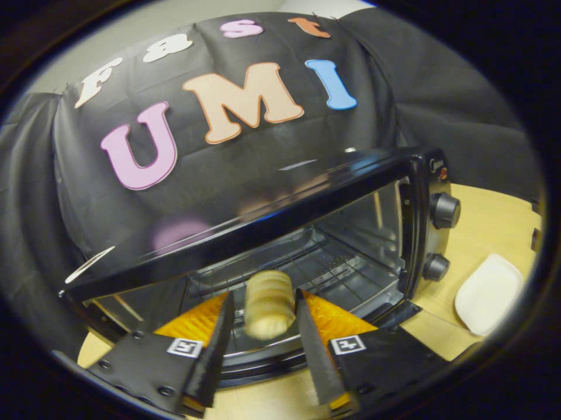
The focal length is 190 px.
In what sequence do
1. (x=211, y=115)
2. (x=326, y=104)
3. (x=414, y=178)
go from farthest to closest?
(x=326, y=104)
(x=211, y=115)
(x=414, y=178)

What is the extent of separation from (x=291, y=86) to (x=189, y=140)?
0.426 metres

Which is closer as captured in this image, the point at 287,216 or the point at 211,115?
the point at 287,216

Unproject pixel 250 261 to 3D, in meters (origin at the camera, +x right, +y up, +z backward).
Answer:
(-0.051, -0.103, -0.320)

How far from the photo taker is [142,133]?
48.1 cm

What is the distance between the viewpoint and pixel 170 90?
460 mm

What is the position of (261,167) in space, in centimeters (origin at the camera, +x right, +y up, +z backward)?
(-6.0, 15.9, -60.8)

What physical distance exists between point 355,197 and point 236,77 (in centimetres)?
68.8

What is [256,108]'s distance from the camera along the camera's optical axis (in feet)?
1.798

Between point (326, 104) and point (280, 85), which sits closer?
point (280, 85)

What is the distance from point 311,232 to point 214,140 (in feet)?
1.468

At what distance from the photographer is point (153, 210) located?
1.824ft

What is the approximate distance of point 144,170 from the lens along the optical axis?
51.4 cm

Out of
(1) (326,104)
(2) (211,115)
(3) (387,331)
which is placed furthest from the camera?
(1) (326,104)

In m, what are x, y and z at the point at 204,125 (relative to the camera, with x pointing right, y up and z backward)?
(-0.236, 0.315, -0.524)

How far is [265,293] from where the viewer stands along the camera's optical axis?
155 mm

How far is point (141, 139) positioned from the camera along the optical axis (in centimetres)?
48.5

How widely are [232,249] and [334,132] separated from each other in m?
0.696

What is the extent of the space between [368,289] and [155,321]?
0.233 m

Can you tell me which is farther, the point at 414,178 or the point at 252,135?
the point at 252,135

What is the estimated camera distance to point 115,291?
6.6cm

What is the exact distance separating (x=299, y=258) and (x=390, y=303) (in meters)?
0.170

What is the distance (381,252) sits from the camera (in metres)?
0.186
